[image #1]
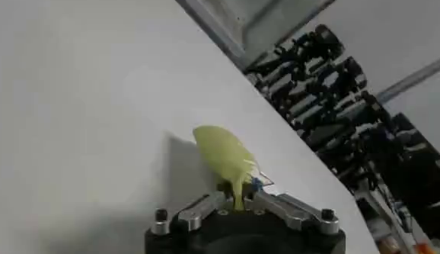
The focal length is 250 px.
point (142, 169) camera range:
20.2cm
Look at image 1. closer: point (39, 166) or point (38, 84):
point (39, 166)
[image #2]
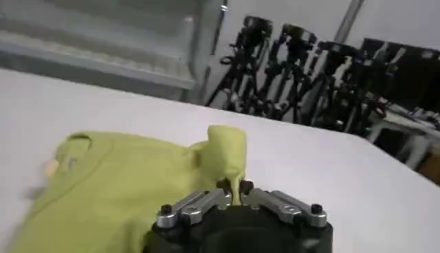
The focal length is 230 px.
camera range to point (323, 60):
146.1cm
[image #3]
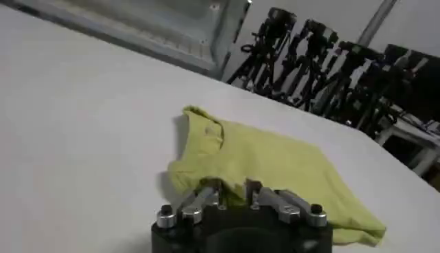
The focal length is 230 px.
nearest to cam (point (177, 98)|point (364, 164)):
point (177, 98)
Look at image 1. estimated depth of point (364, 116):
140.1cm
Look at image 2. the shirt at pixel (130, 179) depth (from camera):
23.8cm
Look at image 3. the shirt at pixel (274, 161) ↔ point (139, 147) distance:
18.5cm
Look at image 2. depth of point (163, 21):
118.6cm
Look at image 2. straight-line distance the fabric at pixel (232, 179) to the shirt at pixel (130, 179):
11.0cm
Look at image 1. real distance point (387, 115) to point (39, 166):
153.7cm
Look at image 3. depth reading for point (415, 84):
147.8cm
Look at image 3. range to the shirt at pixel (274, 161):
32.8cm
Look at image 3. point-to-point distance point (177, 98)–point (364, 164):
44.1cm
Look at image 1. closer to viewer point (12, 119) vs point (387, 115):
point (12, 119)
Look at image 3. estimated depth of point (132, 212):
19.0cm
